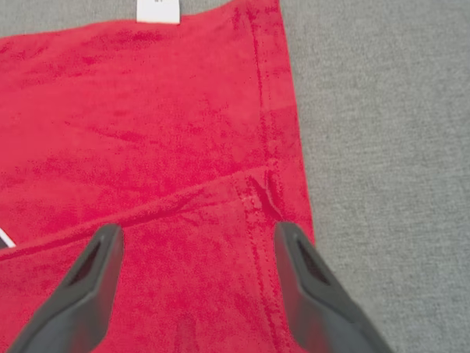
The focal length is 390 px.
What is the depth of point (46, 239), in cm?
18.7
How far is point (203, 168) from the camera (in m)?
0.192
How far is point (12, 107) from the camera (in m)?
0.229
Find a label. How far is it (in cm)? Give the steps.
Location: (157, 4)
Edges: (136, 4), (179, 4)
Size in the image = 179 - 136 = 43 px
Physical size ≈ 2.6 cm
Depth = focal length * physical size / size in the image = 390 * 2.6 / 43 = 23.6 cm
